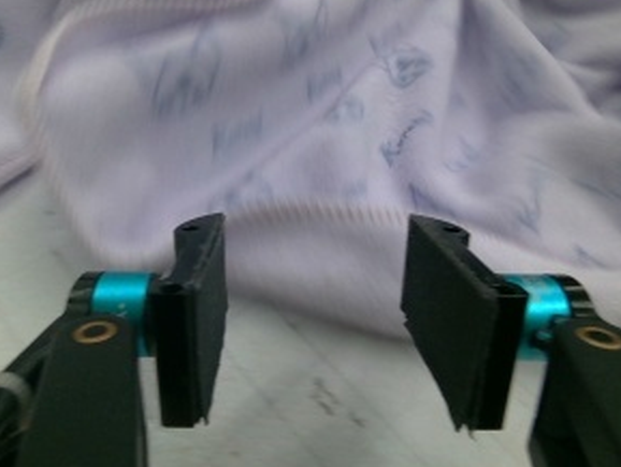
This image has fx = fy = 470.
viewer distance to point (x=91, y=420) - 2 in
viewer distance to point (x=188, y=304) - 3 in
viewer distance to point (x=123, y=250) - 4 in
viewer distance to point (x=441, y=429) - 5 in
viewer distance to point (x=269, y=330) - 5 in
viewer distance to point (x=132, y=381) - 2 in
